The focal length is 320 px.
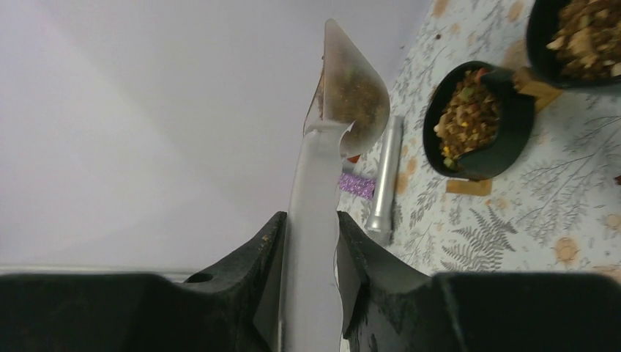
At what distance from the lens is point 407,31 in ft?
1.873

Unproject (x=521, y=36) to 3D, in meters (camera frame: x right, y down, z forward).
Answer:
(0.228, -0.158, 0.345)

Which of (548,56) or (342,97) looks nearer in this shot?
(342,97)

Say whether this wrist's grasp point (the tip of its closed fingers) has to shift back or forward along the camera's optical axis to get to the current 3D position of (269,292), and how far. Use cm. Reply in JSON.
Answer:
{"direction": "back", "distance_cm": 6.5}

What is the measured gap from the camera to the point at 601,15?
0.742ft

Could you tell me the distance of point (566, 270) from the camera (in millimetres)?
275

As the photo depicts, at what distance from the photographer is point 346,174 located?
0.740 m

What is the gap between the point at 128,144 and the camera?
668mm

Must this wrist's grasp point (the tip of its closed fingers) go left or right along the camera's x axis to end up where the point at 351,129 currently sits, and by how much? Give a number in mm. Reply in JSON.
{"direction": "right", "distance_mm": 22}

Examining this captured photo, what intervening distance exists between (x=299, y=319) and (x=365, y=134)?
107mm

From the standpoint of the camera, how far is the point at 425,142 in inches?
16.00

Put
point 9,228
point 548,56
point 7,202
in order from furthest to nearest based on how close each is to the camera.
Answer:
1. point 9,228
2. point 7,202
3. point 548,56

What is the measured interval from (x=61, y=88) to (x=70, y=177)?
231 millimetres

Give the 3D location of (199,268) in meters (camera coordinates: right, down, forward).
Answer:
(-0.374, 0.289, 1.035)

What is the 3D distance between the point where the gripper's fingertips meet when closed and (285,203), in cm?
71.9

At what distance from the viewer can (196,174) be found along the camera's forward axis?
29.51 inches

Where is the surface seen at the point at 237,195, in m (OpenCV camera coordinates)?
(-0.195, 0.041, 0.815)

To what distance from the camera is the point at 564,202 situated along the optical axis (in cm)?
28.2

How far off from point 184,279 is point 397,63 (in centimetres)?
89.5

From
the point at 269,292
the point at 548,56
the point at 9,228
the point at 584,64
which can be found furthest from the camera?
the point at 9,228

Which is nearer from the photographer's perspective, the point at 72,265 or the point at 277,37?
the point at 277,37

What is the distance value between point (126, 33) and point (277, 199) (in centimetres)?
49.0

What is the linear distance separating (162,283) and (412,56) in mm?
605

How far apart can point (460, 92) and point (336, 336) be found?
335 mm

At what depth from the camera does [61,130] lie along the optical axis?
62.3cm

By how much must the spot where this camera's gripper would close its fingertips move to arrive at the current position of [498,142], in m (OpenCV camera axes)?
(0.177, -0.054, 0.151)

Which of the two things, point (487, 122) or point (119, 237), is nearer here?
point (487, 122)
